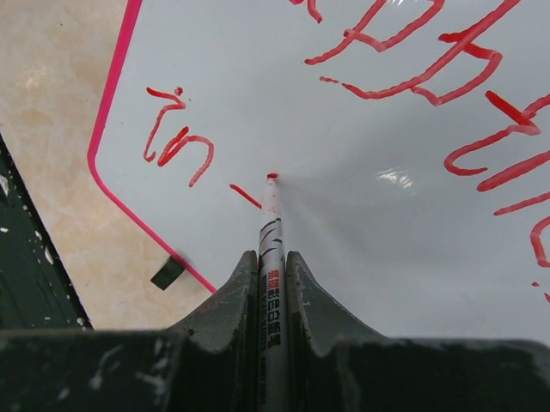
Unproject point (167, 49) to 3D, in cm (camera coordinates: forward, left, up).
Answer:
(17.6, 5.0, 7.3)

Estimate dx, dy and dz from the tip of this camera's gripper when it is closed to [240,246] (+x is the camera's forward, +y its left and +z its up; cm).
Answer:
(8.5, 2.2, -0.4)

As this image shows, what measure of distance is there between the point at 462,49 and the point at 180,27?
0.117m

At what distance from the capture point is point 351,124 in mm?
152

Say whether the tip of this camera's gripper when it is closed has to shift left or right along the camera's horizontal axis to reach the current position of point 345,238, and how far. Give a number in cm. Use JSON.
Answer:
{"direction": "right", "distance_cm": 3.5}

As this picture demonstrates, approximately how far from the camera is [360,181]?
0.543 ft

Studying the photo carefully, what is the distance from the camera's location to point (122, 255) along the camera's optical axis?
30.2cm

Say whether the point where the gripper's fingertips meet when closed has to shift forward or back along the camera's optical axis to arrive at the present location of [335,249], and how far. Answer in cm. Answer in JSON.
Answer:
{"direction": "forward", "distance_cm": 4.8}

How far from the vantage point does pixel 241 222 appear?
0.724 ft

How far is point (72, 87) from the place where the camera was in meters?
0.292

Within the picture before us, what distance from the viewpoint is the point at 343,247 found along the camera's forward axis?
193 millimetres

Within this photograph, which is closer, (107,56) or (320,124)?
(320,124)

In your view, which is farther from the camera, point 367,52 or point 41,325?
point 41,325

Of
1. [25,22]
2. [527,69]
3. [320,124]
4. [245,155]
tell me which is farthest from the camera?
[25,22]

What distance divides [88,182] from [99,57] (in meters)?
0.098

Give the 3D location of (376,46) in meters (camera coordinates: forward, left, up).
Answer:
(0.131, -0.036, 0.057)

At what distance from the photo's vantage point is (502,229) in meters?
0.145

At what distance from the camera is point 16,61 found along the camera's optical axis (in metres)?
0.290

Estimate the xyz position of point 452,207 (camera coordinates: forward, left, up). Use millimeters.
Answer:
(150, -73, -1)

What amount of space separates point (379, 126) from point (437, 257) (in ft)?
0.222

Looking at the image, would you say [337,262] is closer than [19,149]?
Yes

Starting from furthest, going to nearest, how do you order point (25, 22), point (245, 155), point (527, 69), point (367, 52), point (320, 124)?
point (25, 22), point (245, 155), point (320, 124), point (367, 52), point (527, 69)

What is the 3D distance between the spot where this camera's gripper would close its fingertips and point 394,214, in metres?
0.059

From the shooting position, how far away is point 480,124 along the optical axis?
0.419 feet

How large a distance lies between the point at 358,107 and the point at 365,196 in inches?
1.66

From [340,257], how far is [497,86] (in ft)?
0.362

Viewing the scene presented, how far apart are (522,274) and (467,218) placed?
34 millimetres
